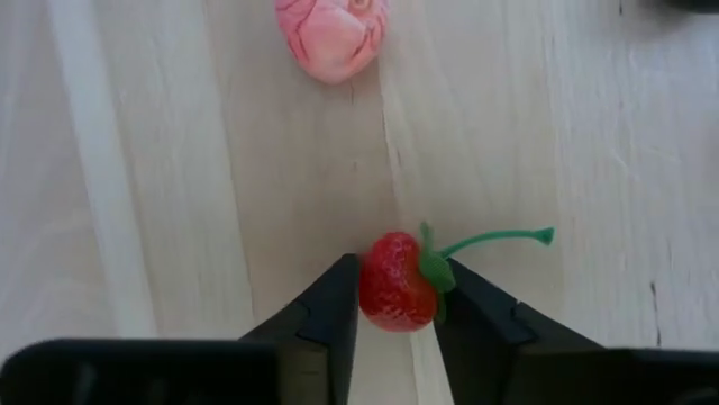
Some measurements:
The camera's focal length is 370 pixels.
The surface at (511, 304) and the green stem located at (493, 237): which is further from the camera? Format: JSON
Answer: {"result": "green stem located at (493, 237)"}
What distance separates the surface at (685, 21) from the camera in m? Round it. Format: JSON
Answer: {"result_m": 0.09}
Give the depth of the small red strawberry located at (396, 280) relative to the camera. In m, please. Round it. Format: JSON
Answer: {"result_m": 0.09}
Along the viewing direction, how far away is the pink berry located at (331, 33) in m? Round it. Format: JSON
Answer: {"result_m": 0.08}
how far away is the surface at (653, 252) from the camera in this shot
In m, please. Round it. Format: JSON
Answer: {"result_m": 0.10}
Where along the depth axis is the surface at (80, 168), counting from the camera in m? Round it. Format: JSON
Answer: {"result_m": 0.10}
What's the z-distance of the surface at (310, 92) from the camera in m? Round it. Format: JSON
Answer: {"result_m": 0.10}
